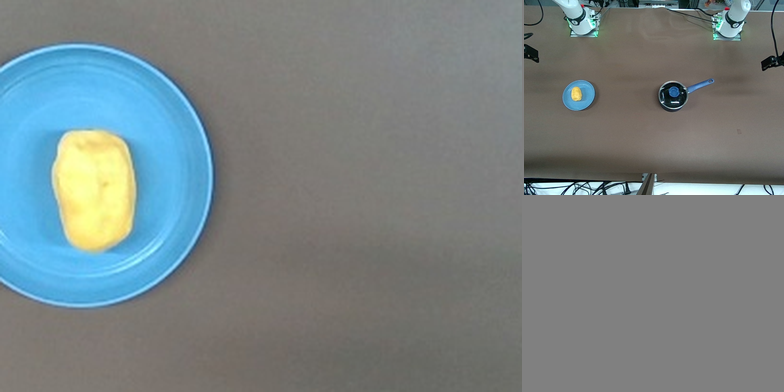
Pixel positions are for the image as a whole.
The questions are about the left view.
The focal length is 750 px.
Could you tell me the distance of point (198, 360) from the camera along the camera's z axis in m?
0.613

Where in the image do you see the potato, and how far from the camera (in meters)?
(94, 189), 0.522 meters

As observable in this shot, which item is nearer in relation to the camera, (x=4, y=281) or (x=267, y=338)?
(x=4, y=281)

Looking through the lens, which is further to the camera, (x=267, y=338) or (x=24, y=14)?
(x=267, y=338)

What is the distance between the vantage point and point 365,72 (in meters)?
0.589

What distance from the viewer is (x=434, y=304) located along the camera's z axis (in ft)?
2.098

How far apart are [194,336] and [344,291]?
128 millimetres

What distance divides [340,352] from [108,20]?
32.8cm

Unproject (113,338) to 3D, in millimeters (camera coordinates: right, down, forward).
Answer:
(-121, 118, 597)

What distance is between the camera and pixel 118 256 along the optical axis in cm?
57.4

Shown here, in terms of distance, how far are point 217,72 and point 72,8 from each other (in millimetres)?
118

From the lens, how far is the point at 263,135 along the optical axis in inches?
23.03

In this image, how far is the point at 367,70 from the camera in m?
0.589

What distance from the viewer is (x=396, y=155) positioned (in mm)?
607

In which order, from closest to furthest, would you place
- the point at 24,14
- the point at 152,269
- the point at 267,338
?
the point at 24,14 → the point at 152,269 → the point at 267,338

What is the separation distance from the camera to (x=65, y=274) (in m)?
0.568

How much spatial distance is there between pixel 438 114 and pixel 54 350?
358 mm

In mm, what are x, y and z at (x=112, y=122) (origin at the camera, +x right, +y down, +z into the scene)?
(-113, -56, 559)
